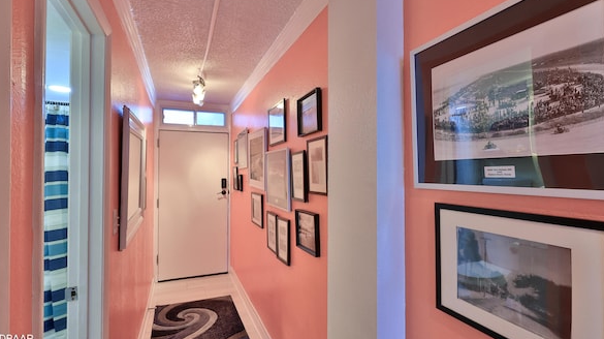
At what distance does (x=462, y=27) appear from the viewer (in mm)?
769

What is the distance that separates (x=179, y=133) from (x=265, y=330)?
2658mm

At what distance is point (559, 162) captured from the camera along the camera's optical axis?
0.59 m

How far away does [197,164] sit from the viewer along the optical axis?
387 cm

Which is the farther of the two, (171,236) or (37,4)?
(171,236)

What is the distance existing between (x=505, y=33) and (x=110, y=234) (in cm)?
167

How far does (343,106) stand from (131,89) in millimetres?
1609

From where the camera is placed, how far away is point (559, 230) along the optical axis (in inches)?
23.3

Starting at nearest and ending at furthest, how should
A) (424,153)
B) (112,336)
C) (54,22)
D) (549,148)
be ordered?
(549,148)
(424,153)
(54,22)
(112,336)

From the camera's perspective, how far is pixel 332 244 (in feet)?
4.02

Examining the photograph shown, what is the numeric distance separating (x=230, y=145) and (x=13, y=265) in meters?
3.47

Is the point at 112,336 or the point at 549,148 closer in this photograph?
the point at 549,148

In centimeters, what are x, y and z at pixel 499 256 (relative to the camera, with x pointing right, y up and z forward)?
(47, -21, 70)

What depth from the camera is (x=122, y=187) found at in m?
1.54

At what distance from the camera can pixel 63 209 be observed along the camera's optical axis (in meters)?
1.50

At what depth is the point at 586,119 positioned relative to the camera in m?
0.55

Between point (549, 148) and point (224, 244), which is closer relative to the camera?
point (549, 148)

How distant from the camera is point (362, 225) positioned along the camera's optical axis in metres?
1.02

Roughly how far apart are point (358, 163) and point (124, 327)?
176cm

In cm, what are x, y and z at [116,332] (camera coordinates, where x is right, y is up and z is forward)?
(-99, -86, 148)

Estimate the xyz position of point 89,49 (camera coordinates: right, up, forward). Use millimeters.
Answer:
(-933, 527, 1216)

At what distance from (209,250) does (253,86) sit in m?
2.36

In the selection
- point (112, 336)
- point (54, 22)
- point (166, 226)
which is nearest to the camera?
point (54, 22)
